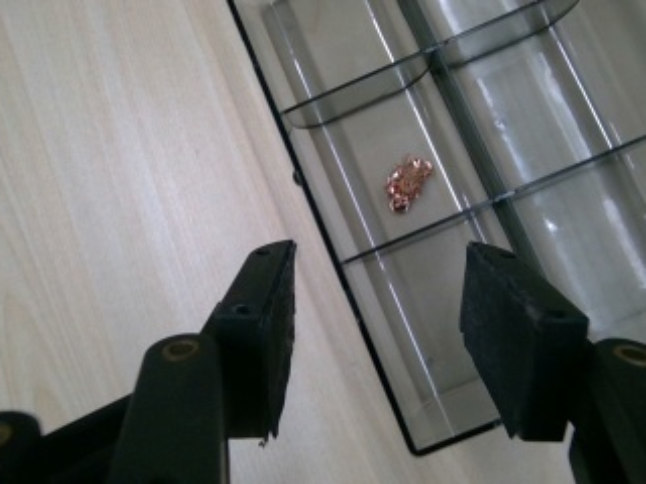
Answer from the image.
(1) Find the depth of point (73, 200).
Solution: 7.7 inches
(2) Give a pixel on the single smoky plastic organiser box, and its distance along the optical axis in inches.
Solution: (598, 240), 6.5 inches
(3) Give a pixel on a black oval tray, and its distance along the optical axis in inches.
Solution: The camera can't see the black oval tray from here.
(4) depth from camera for point (221, 343)
Solution: 2.8 inches
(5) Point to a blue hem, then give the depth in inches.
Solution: I can't tell, because I don't see any blue hem.
